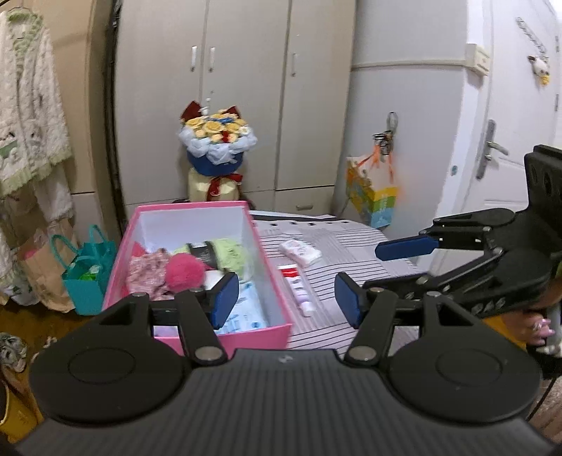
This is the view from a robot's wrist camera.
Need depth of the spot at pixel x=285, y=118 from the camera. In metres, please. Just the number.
1.120
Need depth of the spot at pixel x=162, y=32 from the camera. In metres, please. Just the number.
0.743
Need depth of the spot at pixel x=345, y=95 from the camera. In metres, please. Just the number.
1.176
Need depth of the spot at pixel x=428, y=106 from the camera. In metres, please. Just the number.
0.757
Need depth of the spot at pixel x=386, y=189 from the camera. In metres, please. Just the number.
0.906
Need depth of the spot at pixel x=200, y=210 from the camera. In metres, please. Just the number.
0.465
